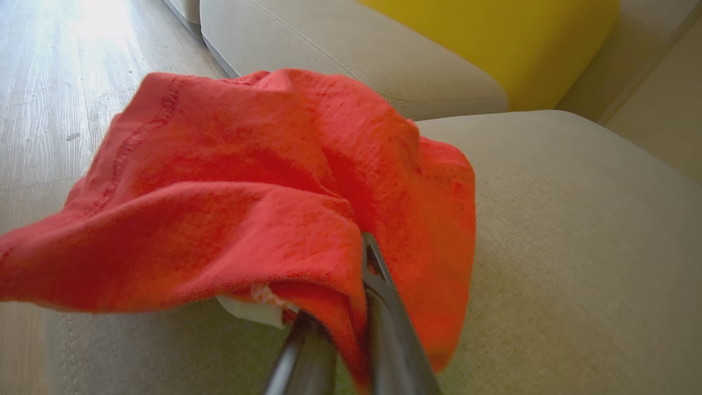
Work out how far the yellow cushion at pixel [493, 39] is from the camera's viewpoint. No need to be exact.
The camera is separated from the yellow cushion at pixel [493, 39] by 82 cm.
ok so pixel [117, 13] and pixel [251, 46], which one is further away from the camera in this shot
Between pixel [251, 46] and pixel [117, 13], the one that lies farther from the camera is pixel [117, 13].
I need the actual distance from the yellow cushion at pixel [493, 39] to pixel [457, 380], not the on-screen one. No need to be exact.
Measured point to point, the yellow cushion at pixel [493, 39] and pixel [457, 380] are 97 cm apart.
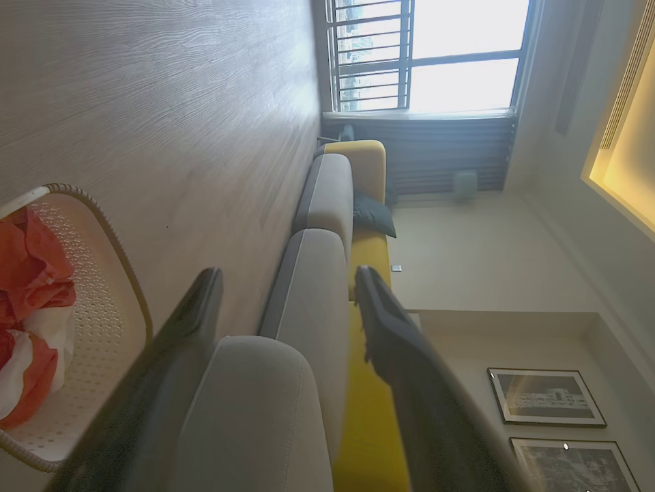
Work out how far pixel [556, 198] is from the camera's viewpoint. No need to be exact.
The camera is separated from pixel [556, 198] by 379 cm.
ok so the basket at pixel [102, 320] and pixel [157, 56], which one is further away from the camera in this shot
Between pixel [157, 56] and the basket at pixel [102, 320], the one that lies farther from the camera is pixel [157, 56].
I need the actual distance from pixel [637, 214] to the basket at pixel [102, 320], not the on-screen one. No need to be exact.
Measured point to point, pixel [637, 214] and the basket at pixel [102, 320] are 374 cm apart.
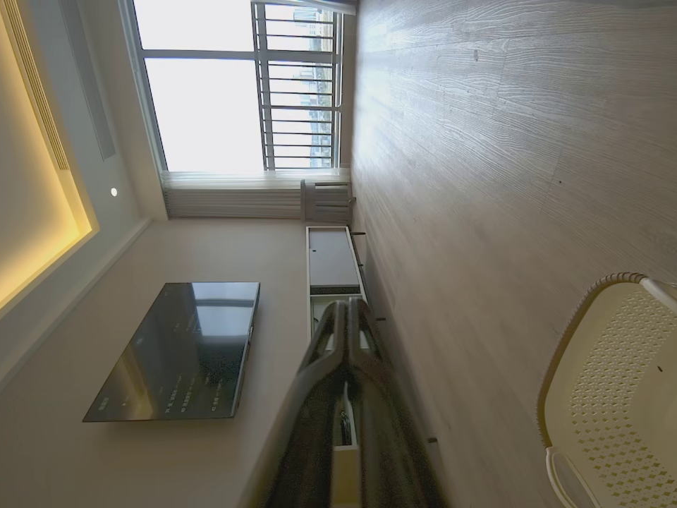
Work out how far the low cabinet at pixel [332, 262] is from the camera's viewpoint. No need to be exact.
The camera is separated from the low cabinet at pixel [332, 262] by 242 cm.
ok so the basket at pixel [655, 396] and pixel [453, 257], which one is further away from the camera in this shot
Between pixel [453, 257] and the basket at pixel [655, 396], the one that lies farther from the camera is pixel [453, 257].
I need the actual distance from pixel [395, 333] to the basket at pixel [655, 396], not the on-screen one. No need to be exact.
Measured point to point, pixel [395, 333] and the basket at pixel [655, 396] are 165 cm apart.
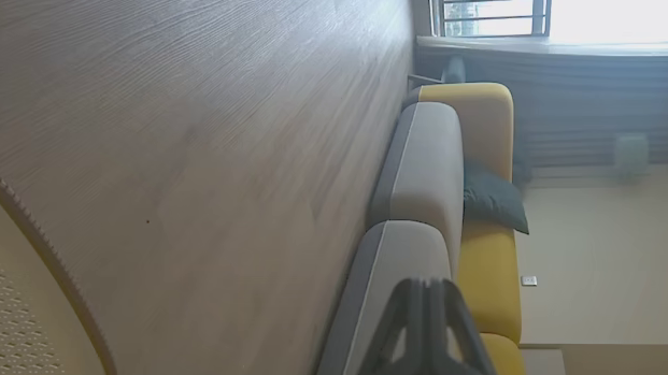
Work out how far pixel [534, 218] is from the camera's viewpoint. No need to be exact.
The camera is separated from pixel [534, 218] by 350 cm.
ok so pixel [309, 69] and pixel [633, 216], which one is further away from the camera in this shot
Between pixel [633, 216] and pixel [309, 69], the one that lies farther from the camera is pixel [633, 216].
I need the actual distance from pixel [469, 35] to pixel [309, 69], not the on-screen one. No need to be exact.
Measured point to point, pixel [469, 35] and pixel [309, 69] are 280 cm apart.
